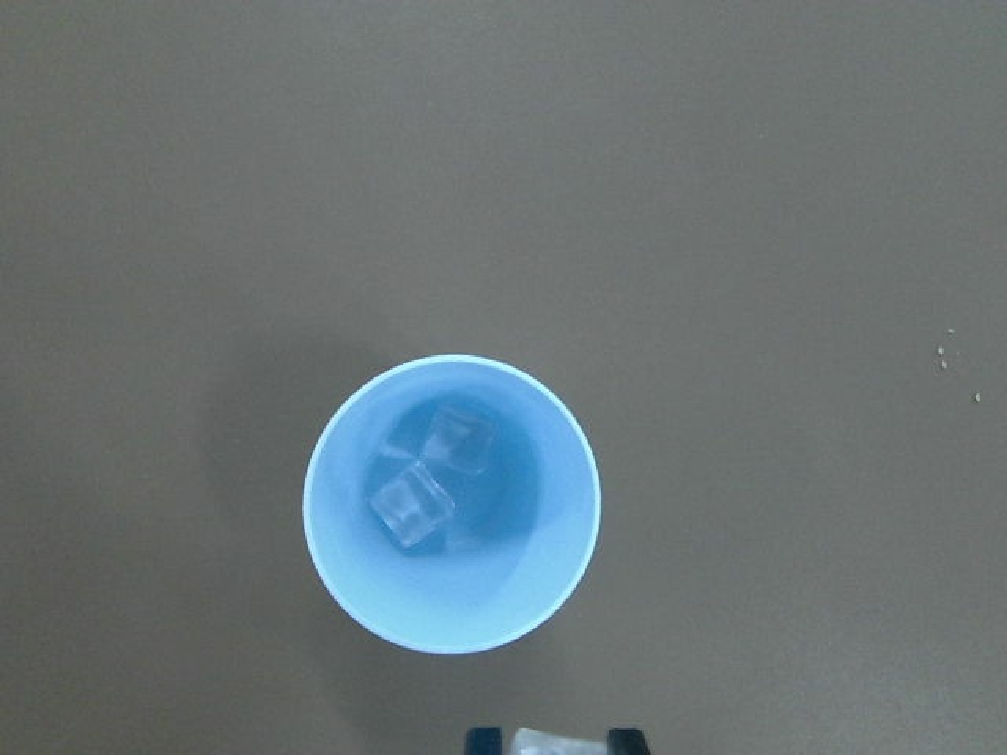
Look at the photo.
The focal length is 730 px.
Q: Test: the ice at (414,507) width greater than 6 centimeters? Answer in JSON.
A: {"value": false}
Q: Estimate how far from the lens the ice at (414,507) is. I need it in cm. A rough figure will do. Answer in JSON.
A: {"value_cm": 26}
